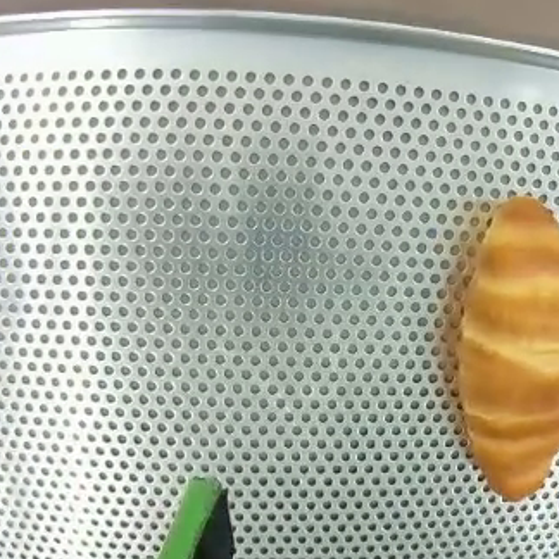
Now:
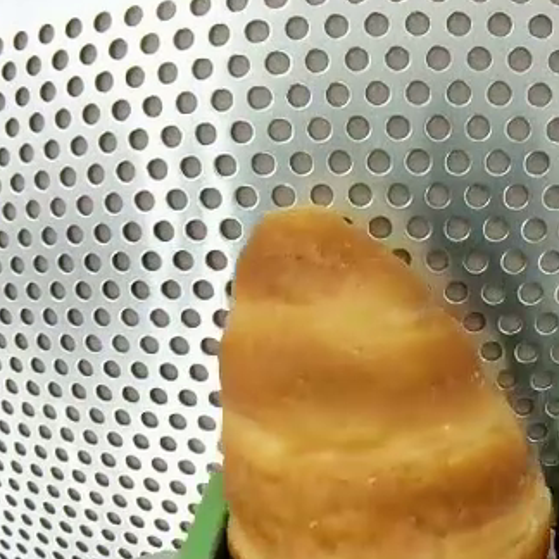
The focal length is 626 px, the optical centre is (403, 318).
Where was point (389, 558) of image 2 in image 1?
out of view
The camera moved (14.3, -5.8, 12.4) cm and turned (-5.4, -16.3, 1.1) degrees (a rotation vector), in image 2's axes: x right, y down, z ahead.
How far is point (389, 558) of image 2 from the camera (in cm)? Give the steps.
Same point in image 1: out of view, so can't triangulate
Estimated depth ~ 9.8 cm
